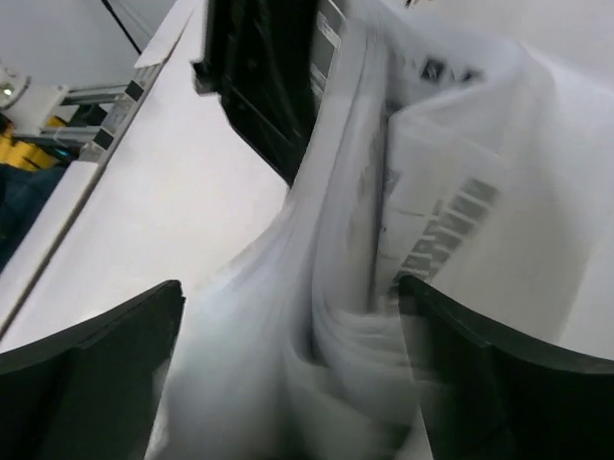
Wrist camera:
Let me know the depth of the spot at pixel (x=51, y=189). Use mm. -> 1068 mm.
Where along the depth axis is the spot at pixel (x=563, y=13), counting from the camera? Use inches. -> I'd estimate 14.7 in.
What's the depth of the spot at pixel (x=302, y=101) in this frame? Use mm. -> That's 193 mm.
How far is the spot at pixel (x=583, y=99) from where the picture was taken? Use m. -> Looks like 0.326 m.
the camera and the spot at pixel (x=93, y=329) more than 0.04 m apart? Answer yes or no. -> Yes
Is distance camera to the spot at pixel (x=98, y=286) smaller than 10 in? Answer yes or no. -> No
